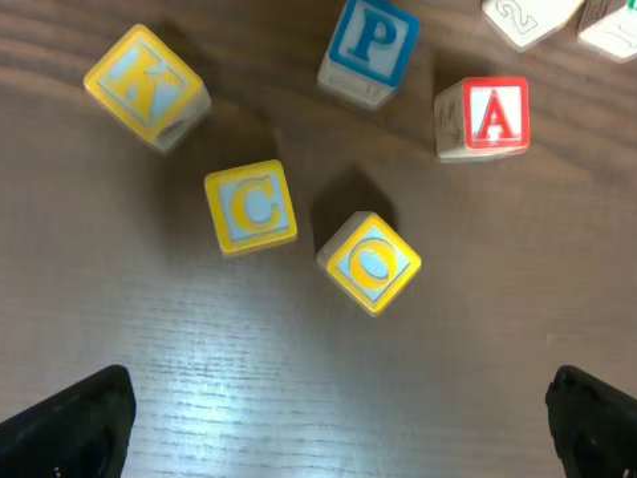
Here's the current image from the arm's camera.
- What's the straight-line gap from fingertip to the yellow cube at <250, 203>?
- 8.7 centimetres
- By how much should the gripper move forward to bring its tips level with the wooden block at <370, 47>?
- 11.1 centimetres
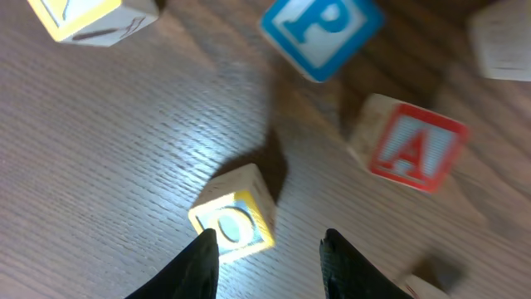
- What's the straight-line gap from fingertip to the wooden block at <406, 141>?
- 6.4 centimetres
